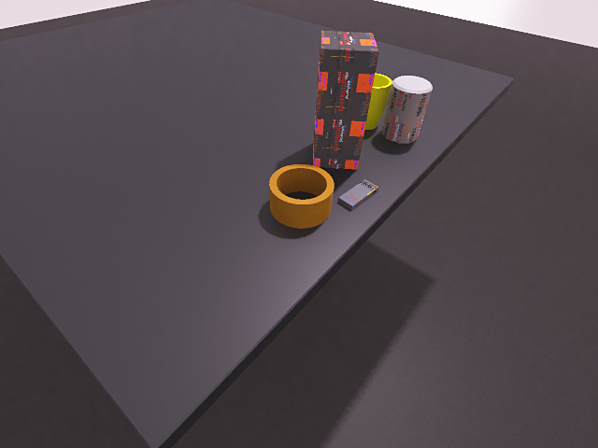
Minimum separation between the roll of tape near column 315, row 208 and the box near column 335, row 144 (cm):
6.0
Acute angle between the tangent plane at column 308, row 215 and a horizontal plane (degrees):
90
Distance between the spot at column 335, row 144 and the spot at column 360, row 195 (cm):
10.2
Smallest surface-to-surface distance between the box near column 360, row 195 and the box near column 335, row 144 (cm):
3.9
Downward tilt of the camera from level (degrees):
45
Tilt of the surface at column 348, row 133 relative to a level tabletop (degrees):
90
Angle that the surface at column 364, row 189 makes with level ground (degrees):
1
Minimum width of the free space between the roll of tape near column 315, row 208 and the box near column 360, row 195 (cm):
1.4
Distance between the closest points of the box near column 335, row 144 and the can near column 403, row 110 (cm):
6.9
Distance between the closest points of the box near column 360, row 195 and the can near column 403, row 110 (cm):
15.1
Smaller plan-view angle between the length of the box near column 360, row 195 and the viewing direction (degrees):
43
